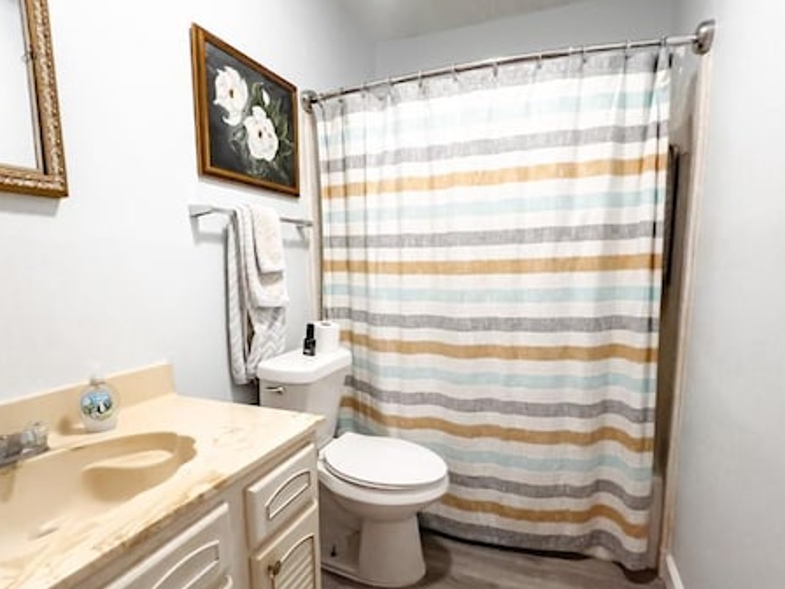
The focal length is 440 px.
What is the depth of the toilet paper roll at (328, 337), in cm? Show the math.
Endpoints: (326, 320), (326, 353)
Physical size ≈ 12.6 cm
Apparent size = 353 - 320 = 33 px
Distance from the camera = focal length · physical size / apparent size = 440 · 12.6 / 33 = 168.0 cm
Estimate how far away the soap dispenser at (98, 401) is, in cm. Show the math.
Endpoints: (97, 377), (97, 432)
Physical size ≈ 12.8 cm
Apparent size = 432 - 377 = 55 px
Distance from the camera = focal length · physical size / apparent size = 440 · 12.8 / 55 = 102.4 cm
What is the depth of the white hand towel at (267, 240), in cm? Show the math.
Endpoints: (263, 207), (271, 274)
Physical size ≈ 23.6 cm
Apparent size = √((271 - 263)² + (274 - 207)²) = 67 px
Distance from the camera = focal length · physical size / apparent size = 440 · 23.6 / 67 = 155.0 cm
